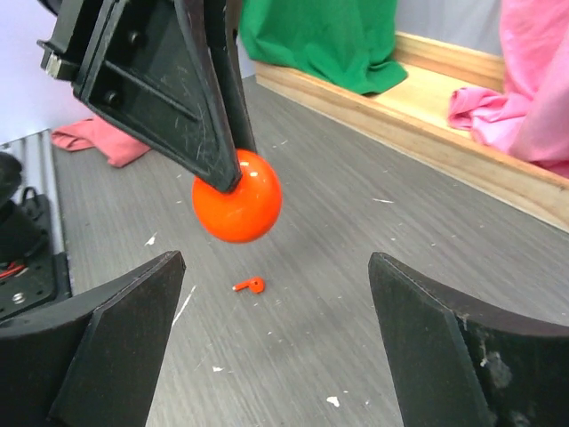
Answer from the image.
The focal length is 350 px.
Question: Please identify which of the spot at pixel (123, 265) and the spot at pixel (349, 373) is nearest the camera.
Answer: the spot at pixel (349, 373)

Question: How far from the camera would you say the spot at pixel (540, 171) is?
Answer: 36.2 cm

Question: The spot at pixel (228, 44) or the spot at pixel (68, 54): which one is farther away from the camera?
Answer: the spot at pixel (228, 44)

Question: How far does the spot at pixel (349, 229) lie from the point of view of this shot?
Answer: 40.9 cm

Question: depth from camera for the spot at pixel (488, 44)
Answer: 59.4 cm

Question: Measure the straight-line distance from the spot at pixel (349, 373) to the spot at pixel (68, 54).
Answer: 29.9 cm

